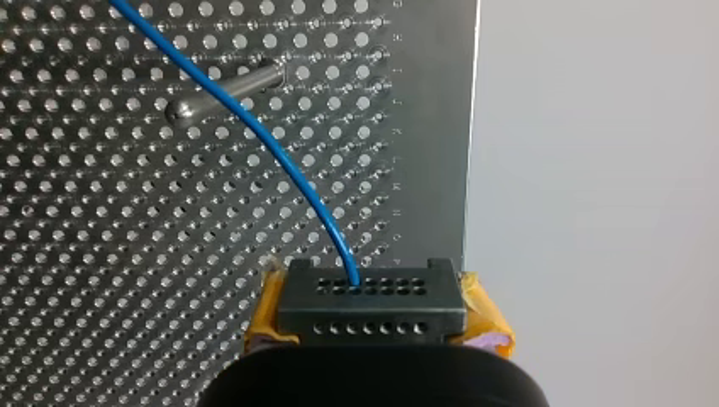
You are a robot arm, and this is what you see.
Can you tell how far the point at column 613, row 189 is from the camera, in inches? The depth is 14.4 inches.
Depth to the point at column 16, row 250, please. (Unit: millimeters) Maybe 408 millimeters.
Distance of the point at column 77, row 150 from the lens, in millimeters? 374 millimeters or so.
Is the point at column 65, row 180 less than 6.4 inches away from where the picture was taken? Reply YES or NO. NO
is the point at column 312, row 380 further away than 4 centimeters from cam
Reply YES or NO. YES
